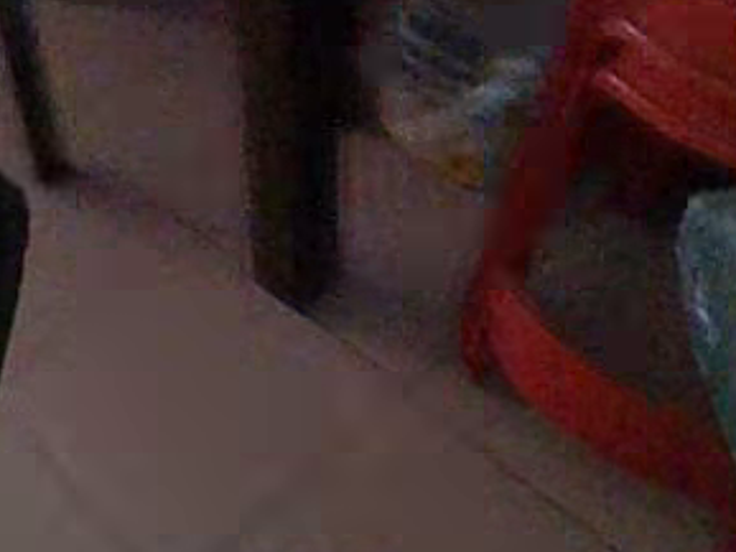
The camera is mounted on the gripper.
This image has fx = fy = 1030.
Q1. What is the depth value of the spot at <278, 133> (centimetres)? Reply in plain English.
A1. The depth at the spot at <278, 133> is 84.0 cm.

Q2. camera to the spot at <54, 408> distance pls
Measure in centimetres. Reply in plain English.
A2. Looking through the camera, the spot at <54, 408> is about 92.2 cm away.

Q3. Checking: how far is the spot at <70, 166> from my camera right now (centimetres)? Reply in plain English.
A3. The camera sees the spot at <70, 166> at a depth of 111.6 cm.

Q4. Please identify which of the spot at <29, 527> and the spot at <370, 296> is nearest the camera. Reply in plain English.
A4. Between the spot at <370, 296> and the spot at <29, 527>, the nearer to the camera turns out to be the spot at <29, 527>.

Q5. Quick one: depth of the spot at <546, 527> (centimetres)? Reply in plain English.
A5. Along the camera's viewing axis, the spot at <546, 527> is 87.8 cm out.

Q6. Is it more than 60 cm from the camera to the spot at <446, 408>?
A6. yes

